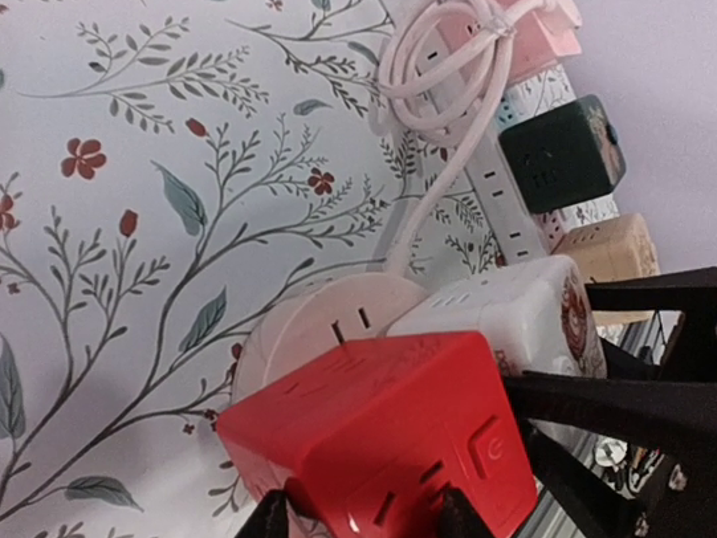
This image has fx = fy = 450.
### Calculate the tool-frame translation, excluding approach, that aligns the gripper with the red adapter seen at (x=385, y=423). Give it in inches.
right by 0.2 inches, then up by 0.9 inches

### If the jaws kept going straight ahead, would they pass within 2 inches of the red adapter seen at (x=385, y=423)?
yep

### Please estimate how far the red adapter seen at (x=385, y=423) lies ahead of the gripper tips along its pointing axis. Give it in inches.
0.3 inches

